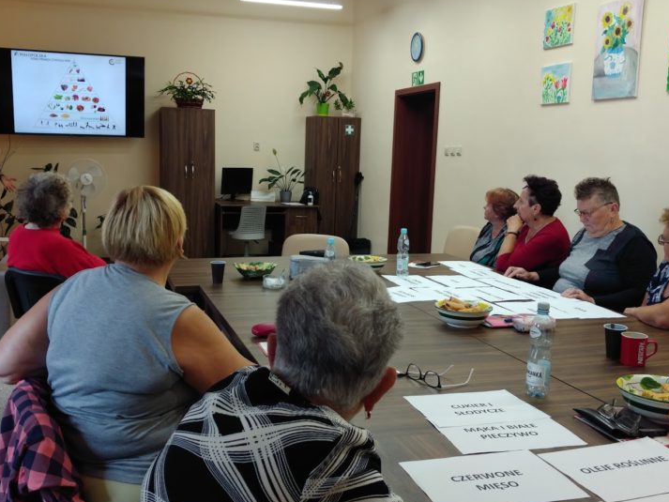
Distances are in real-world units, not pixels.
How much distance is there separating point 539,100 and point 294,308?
4634 millimetres

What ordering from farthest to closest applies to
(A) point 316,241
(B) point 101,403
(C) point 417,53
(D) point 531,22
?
(C) point 417,53
(D) point 531,22
(A) point 316,241
(B) point 101,403

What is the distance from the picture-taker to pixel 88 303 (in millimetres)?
1605

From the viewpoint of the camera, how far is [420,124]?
7.47 meters

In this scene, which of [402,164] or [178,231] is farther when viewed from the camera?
[402,164]

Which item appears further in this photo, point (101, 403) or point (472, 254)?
point (472, 254)

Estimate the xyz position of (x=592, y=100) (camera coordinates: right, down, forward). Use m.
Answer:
(1.84, -1.07, 4.65)

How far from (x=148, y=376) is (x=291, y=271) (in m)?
1.60

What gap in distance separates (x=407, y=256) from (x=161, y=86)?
5.37 meters

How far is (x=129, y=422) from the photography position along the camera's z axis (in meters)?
1.59

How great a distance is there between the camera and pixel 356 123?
830 cm

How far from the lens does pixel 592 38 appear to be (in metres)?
4.63

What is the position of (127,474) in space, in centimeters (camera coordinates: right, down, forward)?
(-51, 55, 161)

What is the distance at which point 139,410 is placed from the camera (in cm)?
160

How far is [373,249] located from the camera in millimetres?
8125

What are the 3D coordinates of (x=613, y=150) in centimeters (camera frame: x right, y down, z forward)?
(191, -69, 448)

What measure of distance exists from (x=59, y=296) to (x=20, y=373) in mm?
254

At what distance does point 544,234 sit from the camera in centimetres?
391

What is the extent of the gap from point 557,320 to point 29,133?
21.9 feet

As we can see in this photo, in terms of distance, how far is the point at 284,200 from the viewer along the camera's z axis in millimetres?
8315

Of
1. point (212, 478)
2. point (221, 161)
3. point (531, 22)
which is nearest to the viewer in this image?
point (212, 478)

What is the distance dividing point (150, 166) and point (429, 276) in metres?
5.53

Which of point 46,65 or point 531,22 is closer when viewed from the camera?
point 531,22
